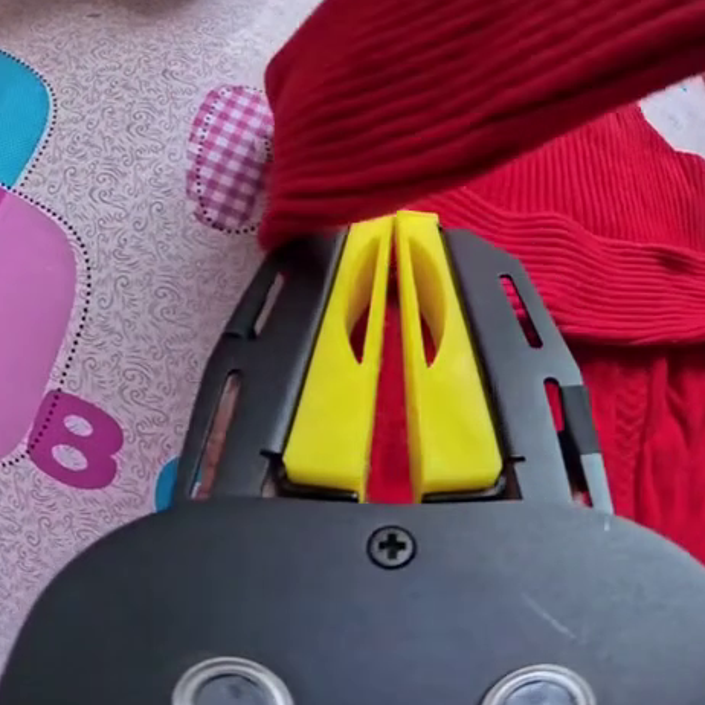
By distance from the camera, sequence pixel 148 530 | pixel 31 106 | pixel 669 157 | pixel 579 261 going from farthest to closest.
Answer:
pixel 669 157, pixel 579 261, pixel 31 106, pixel 148 530

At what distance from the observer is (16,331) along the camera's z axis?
0.562 feet

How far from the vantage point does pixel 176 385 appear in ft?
0.631

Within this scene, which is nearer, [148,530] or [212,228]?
[148,530]

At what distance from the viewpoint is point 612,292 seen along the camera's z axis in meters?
0.247

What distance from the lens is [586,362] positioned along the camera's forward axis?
0.246 metres

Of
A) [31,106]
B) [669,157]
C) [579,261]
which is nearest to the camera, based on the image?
[31,106]

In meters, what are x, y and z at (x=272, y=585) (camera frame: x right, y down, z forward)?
(-0.011, 0.031, 0.054)

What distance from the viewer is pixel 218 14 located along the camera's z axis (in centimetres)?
20.7

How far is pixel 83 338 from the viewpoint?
180 mm

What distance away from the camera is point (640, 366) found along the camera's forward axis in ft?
0.849

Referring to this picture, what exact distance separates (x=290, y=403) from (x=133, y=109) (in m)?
0.207

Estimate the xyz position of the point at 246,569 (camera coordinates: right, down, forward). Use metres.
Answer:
(-0.014, 0.030, 0.056)

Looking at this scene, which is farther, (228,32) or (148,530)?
(228,32)

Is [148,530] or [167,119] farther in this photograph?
[167,119]

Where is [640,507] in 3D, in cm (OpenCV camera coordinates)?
(19.1, 12.1, 25.6)

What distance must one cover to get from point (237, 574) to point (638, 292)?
0.299 meters

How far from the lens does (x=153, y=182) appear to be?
7.62 inches

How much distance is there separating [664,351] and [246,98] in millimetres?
332

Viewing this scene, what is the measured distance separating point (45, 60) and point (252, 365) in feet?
0.815

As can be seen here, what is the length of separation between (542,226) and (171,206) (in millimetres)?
209

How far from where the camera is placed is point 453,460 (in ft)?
0.236

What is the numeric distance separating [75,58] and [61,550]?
0.261 meters
